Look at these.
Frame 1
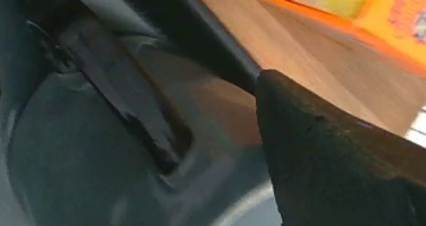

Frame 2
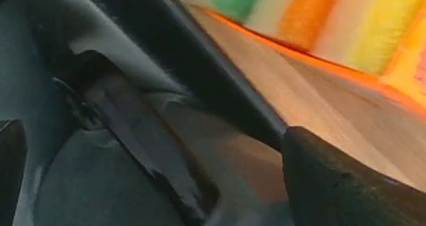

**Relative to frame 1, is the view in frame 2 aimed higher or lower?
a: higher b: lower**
a

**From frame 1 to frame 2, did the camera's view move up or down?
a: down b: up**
b

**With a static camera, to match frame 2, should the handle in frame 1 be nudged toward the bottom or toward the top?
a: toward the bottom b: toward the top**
a

